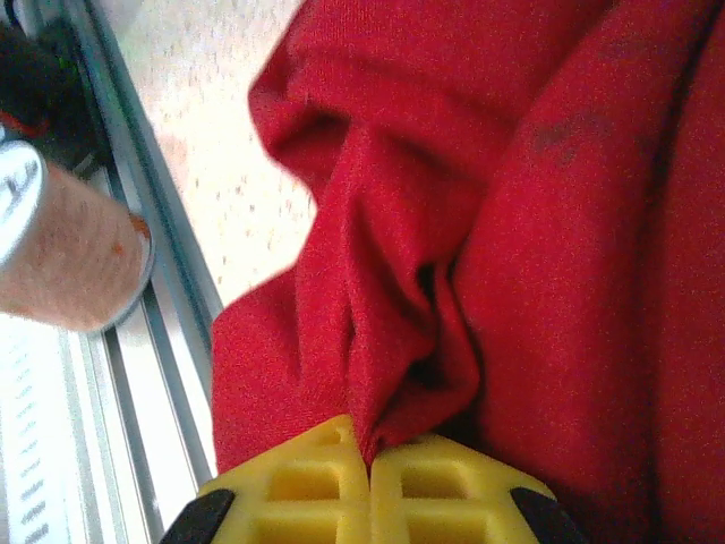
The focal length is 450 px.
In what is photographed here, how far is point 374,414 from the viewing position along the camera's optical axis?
75 millimetres

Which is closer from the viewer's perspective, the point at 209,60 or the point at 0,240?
the point at 0,240

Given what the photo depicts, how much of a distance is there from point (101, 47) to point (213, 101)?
0.540 feet

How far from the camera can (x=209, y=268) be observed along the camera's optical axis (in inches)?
8.33

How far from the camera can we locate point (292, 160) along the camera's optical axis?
14.4 cm

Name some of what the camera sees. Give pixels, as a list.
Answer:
- t-shirt [544, 227]

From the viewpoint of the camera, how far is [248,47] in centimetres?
25.7

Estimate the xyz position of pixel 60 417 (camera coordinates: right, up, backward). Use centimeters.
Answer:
(-15.2, -7.1, -22.0)

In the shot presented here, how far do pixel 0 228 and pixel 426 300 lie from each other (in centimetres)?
18.6

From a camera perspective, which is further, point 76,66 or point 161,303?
point 76,66

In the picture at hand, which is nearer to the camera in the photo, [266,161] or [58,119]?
[266,161]

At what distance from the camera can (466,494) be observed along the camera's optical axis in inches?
2.67

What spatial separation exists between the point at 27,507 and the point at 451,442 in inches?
9.22

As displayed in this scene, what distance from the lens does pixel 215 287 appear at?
20.8 cm

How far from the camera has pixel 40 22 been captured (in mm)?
407

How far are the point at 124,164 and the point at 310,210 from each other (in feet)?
0.500

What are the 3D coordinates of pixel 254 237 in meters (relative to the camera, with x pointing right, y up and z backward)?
(-0.051, 0.018, -0.206)

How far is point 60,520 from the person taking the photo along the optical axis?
0.198 meters
